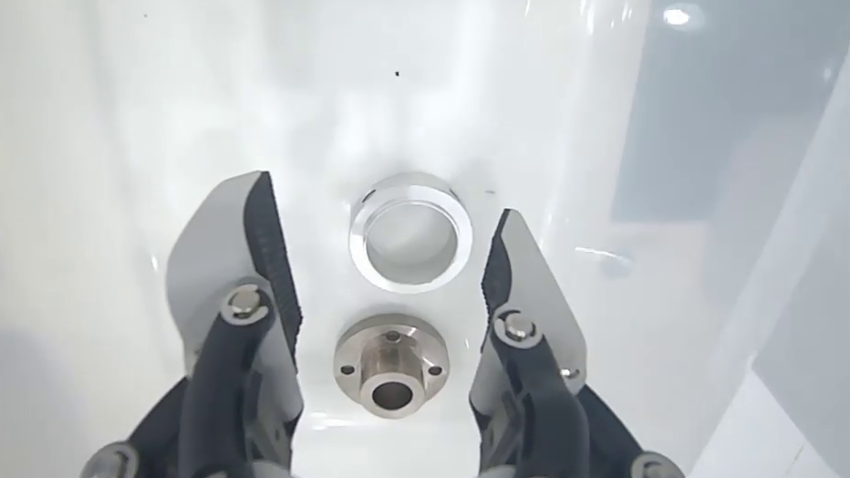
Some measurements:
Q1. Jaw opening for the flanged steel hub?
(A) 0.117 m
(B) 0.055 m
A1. (B) 0.055 m

